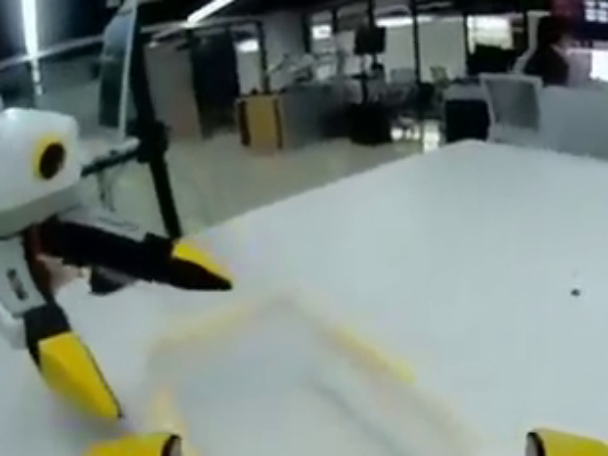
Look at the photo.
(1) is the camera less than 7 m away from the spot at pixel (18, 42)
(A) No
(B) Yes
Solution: B
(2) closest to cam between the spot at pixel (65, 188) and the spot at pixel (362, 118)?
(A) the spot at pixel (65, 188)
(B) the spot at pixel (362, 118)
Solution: A
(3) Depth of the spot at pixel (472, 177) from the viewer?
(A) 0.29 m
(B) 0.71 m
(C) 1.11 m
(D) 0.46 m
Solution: B
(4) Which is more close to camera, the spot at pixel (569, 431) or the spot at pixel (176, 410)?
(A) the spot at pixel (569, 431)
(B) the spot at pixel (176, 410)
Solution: A
